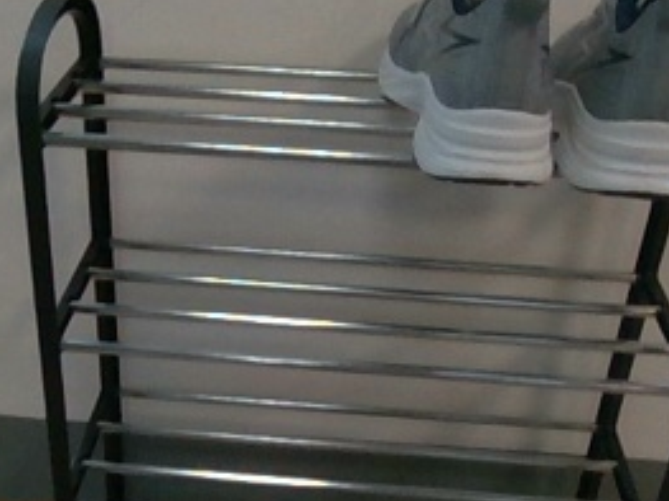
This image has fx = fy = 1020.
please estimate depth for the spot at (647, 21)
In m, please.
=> Approximately 0.565 m
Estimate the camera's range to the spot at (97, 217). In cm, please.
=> Approximately 85.3 cm
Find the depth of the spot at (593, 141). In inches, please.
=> Approximately 23.1 in
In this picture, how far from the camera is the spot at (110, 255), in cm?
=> Approximately 87.8 cm
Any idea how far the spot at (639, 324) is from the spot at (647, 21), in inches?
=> Approximately 15.8 in
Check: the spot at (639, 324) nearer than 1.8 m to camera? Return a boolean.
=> True
